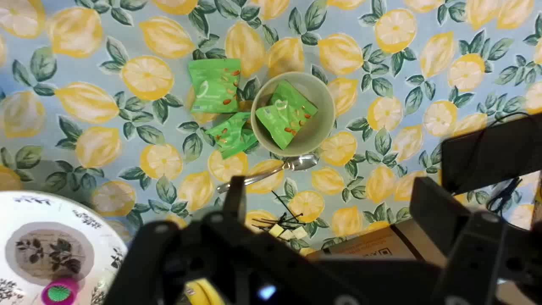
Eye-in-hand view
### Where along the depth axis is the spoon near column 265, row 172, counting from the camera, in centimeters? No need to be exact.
62 cm

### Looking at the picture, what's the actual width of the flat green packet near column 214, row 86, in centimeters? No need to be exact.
8 cm

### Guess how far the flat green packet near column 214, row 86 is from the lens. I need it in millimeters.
525 mm

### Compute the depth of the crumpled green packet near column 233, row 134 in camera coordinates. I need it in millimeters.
549 mm

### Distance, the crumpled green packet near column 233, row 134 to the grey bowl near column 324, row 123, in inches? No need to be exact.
6 in

